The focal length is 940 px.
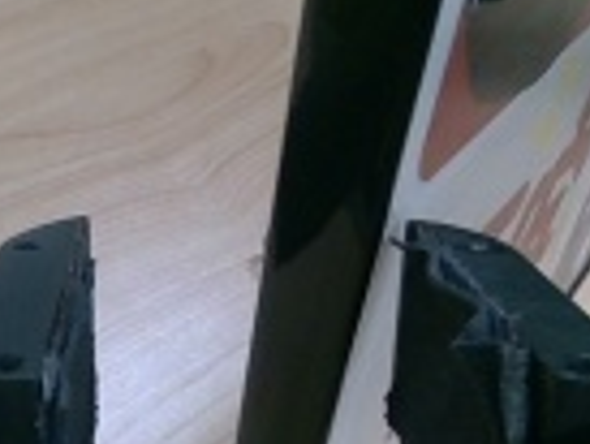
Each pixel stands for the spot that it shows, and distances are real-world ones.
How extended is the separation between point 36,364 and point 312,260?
1.34 inches

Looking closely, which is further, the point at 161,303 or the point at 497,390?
the point at 161,303

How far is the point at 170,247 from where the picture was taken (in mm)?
284

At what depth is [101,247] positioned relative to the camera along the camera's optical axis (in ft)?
0.896

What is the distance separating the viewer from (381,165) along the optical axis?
9.2 cm

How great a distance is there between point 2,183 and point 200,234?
63mm

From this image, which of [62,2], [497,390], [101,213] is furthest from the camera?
[62,2]

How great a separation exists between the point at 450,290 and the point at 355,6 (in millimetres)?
29

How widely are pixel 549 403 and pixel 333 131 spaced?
3.1 cm

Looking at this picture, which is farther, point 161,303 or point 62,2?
point 62,2

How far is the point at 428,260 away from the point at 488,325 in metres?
0.014

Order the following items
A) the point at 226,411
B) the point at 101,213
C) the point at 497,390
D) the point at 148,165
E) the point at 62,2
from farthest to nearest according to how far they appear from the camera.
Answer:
the point at 62,2, the point at 148,165, the point at 101,213, the point at 226,411, the point at 497,390

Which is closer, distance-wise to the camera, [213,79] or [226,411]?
[226,411]

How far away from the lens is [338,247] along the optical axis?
97 mm

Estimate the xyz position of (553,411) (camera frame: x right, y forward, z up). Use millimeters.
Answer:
(20, 78, -15)

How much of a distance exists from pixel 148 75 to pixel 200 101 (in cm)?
2.0

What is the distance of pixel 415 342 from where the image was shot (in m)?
0.102

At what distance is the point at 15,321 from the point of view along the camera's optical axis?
0.082 metres

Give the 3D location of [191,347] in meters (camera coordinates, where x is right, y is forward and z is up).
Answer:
(-0.030, 0.265, -0.036)

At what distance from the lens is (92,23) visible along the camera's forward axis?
335 mm

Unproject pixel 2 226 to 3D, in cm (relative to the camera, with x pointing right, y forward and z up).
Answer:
(-8.5, 26.3, -0.1)

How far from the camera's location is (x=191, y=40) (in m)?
0.351

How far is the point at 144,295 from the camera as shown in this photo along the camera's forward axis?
10.57 inches
